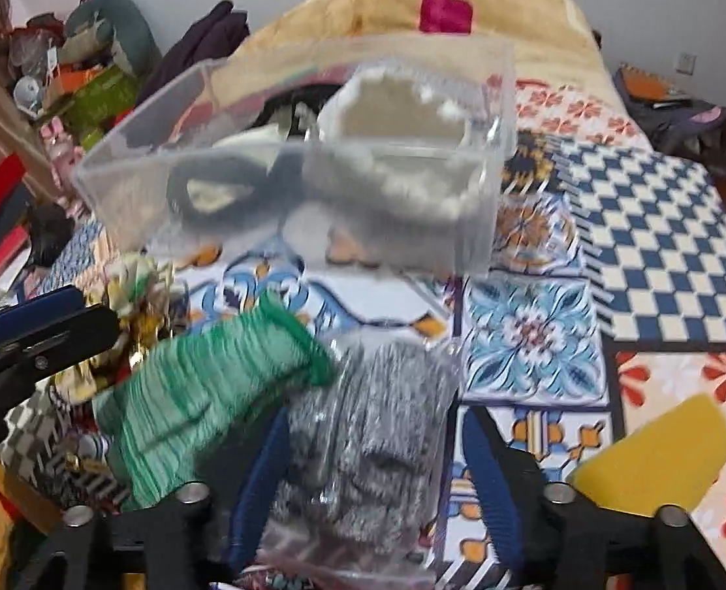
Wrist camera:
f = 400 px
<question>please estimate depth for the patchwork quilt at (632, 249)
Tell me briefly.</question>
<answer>Seen from the camera, the patchwork quilt at (632, 249) lies at a depth of 18.6 centimetres.</answer>
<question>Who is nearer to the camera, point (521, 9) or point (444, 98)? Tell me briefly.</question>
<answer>Of point (521, 9) and point (444, 98), nearest the camera position is point (444, 98).</answer>
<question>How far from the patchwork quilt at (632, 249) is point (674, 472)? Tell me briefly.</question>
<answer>A string stretched from point (674, 472) to the patchwork quilt at (632, 249) would measure 13.4 centimetres.</answer>
